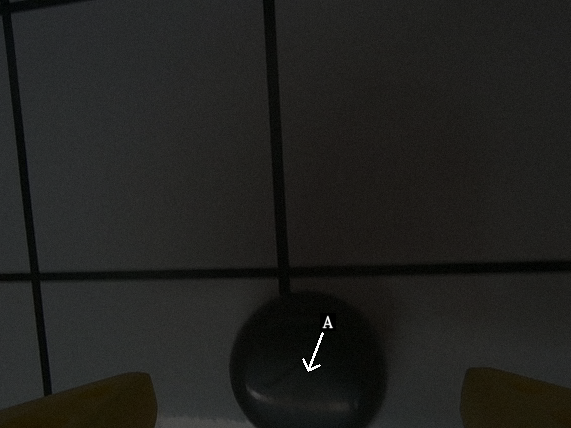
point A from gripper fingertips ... 1.1in
